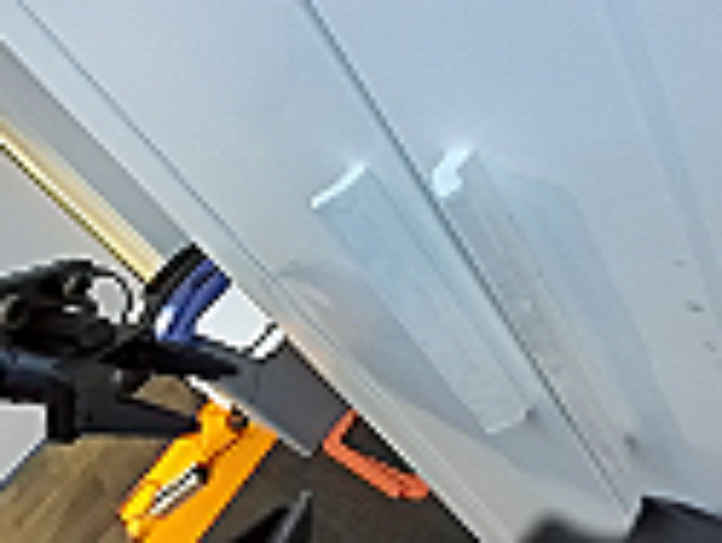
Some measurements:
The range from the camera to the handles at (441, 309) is 28.7 centimetres.
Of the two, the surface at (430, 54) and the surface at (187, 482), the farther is the surface at (187, 482).
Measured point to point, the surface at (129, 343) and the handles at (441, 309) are 26.5 centimetres apart.
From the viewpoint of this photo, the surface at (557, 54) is 14.7 centimetres away.
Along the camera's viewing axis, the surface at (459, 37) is 16.8 centimetres out.
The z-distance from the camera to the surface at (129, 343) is 41.3 centimetres.
